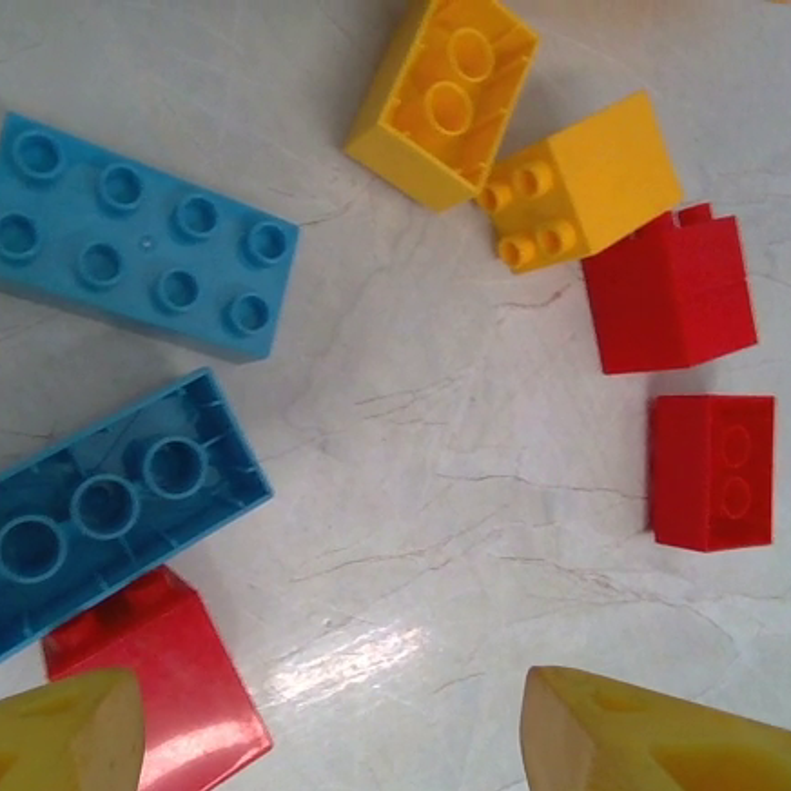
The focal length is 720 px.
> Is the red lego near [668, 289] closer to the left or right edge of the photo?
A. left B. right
B
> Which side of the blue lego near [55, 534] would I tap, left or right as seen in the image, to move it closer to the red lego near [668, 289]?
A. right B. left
B
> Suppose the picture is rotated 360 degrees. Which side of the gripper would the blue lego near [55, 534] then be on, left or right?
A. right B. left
B
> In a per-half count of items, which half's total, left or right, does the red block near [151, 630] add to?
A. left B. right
A
